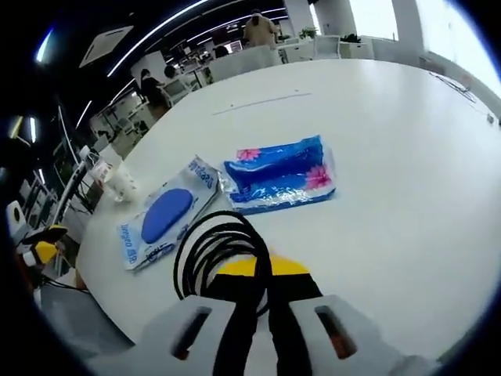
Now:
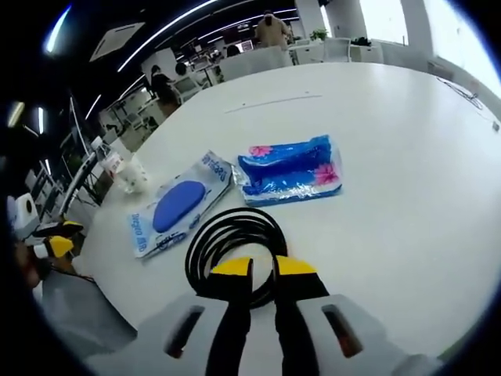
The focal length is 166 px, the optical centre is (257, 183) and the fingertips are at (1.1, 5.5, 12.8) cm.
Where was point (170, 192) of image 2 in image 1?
[157, 201]
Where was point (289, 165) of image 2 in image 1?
[278, 169]
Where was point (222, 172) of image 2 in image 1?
[209, 179]
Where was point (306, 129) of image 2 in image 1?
[296, 129]
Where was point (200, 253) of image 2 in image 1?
[189, 266]
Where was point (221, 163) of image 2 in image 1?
[208, 170]
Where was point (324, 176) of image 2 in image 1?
[316, 179]
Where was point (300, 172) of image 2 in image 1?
[290, 176]
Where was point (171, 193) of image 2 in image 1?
[159, 202]
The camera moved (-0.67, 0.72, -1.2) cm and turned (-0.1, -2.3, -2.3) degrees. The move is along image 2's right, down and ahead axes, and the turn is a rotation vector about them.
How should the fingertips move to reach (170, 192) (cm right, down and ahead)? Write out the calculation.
Same point in image 1: (157, 201)
Lens distortion: too large to triangulate
Depth ≈ 26.5 cm
Right of the camera ≈ -15.5 cm
Down from the camera ≈ 1.5 cm
Offset = (right, down, depth) − fingertips = (-15.5, 1.5, 26.5) − (1.1, 5.5, 12.8) = (-16.6, -4.0, 13.7) cm
Would the fingertips close on that exact spot? no
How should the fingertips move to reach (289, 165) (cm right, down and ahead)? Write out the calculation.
Same point in image 1: (278, 169)
Lens distortion: small
Corrected for the turn = (278, 169) rotated by (0.1, 2.3, 2.3) degrees = (285, 170)
Shift in y = 170 − 165 = 5 px, too small to triangulate
Depth ≈ 20.9 cm
Right of the camera = (x − centre x) × depth ÷ focal length = (289 − 257) × 20.9 ÷ 166 = 4.0 cm
Down from the camera = (y − centre y) × depth ÷ focal length = (165 − 183) × 20.9 ÷ 166 = -2.3 cm
Offset = (right, down, depth) − fingertips = (4.0, -2.3, 20.9) − (1.1, 5.5, 12.8) = (2.9, -7.8, 8.1) cm
Would the fingertips close on that exact spot? no
